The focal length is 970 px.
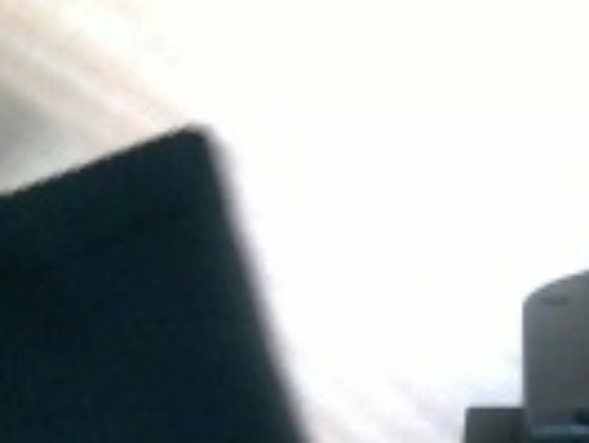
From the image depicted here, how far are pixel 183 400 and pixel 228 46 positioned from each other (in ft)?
0.291

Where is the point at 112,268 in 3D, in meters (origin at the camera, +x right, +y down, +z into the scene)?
(-0.035, 0.010, 0.209)

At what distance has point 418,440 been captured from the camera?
0.597 feet

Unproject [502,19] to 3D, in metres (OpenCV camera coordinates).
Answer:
(0.050, -0.048, 0.229)

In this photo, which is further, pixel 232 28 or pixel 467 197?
pixel 232 28

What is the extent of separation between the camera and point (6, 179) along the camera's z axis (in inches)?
9.08

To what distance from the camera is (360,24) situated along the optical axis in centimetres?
23.5

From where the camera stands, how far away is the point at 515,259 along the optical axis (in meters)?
0.198

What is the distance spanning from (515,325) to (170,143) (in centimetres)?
8.5

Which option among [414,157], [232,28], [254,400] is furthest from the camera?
[232,28]

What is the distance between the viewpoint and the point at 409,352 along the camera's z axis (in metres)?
0.192

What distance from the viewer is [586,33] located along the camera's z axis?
0.223 meters

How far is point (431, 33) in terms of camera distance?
9.09 inches

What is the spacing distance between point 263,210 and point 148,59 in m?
0.051

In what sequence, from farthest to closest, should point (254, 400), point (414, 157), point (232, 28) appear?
point (232, 28) → point (414, 157) → point (254, 400)

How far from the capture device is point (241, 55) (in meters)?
0.237

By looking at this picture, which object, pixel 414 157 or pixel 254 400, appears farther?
pixel 414 157

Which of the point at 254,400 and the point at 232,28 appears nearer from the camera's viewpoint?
the point at 254,400

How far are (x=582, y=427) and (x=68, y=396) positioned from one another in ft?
0.459

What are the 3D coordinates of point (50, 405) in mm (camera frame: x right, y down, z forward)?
(-45, 36, 198)

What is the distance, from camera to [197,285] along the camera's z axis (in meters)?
0.204

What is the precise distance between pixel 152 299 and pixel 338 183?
0.150ft

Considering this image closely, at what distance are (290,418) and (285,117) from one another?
0.235 feet
